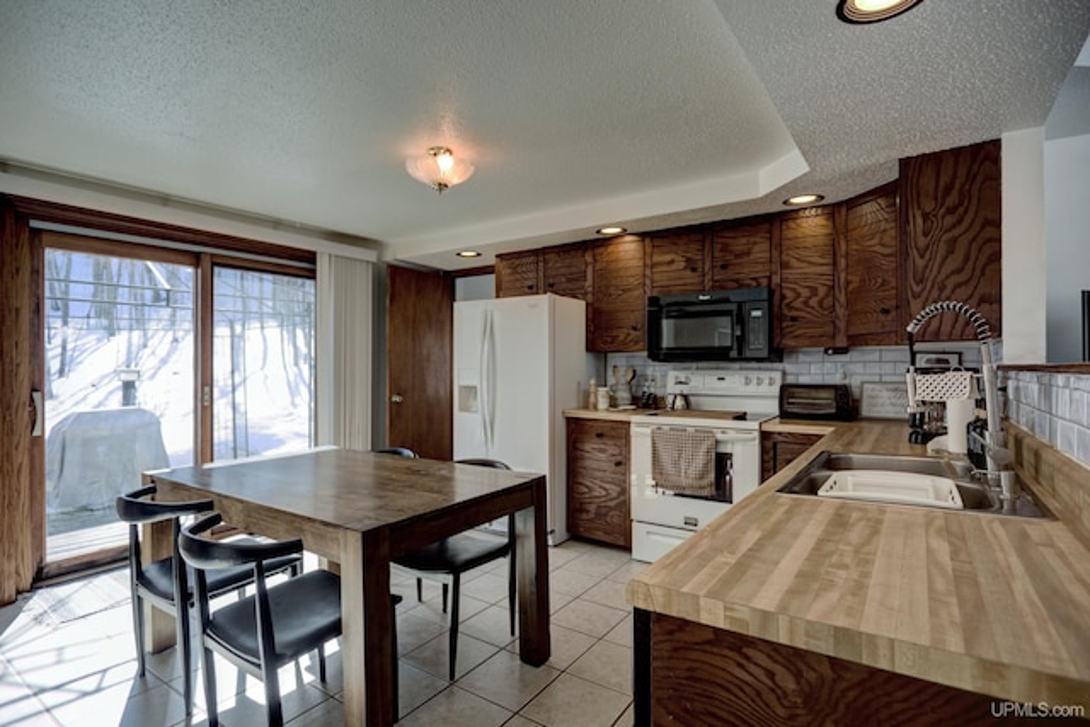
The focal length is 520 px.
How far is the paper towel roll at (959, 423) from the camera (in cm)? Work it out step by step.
Edges: (960, 399), (960, 454)
Actual size ≈ 19.5 cm
Size in the image = 454 - 399 = 55 px
Depth = focal length * actual size / size in the image = 520 * 19.5 / 55 = 184.4 cm
